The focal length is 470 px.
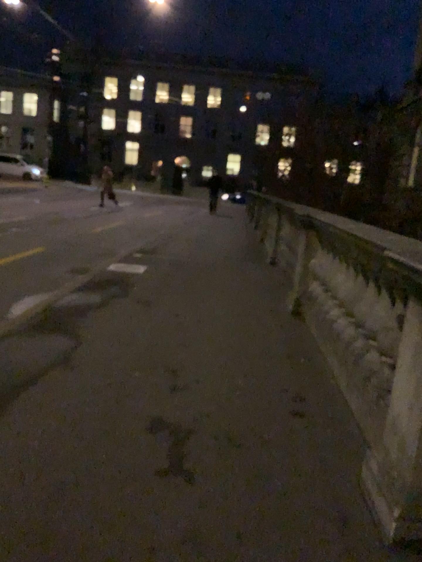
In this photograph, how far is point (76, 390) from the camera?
9.32 ft

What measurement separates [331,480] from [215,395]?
37.6 inches

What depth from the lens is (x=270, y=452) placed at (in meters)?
2.33

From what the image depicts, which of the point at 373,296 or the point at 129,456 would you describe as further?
the point at 373,296

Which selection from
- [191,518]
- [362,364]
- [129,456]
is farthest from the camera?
[362,364]

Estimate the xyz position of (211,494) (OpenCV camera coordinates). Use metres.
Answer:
(0.00, 0.92, 1.98)

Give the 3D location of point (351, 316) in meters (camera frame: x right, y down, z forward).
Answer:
(0.97, 0.28, 3.22)

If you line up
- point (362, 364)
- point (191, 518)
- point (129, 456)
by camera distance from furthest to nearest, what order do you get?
point (362, 364) > point (129, 456) > point (191, 518)

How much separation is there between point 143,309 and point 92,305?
52cm

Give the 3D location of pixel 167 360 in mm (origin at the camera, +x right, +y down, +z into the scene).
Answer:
(-314, 621, 3432)

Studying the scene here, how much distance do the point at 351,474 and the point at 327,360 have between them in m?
1.34

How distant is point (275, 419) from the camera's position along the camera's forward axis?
2.66m

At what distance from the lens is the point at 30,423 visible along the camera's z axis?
2439mm

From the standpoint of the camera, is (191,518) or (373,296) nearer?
(191,518)

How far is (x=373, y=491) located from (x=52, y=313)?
3295mm

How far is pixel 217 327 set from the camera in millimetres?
4254

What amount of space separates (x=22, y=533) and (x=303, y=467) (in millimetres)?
1234

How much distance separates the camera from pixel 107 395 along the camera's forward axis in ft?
9.22

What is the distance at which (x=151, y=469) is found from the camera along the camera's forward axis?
2.11 meters

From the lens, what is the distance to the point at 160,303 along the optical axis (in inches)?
194

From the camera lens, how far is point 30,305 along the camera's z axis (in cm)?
473

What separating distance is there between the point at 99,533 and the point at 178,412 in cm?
97

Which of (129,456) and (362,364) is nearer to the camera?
(129,456)
